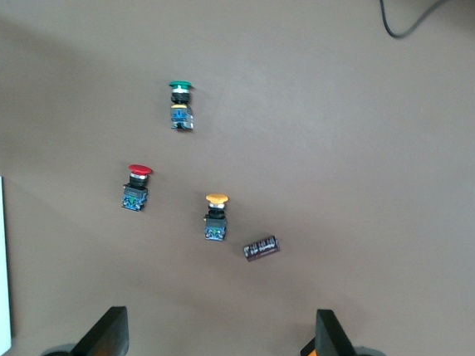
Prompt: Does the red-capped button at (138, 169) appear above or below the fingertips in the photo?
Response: The red-capped button at (138, 169) appears above the fingertips in the photo.

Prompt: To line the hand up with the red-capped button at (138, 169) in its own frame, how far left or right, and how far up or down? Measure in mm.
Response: Move the gripper 173mm to the left and 67mm up.

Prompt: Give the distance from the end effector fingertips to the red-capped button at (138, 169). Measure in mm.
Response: Estimated at 447mm.

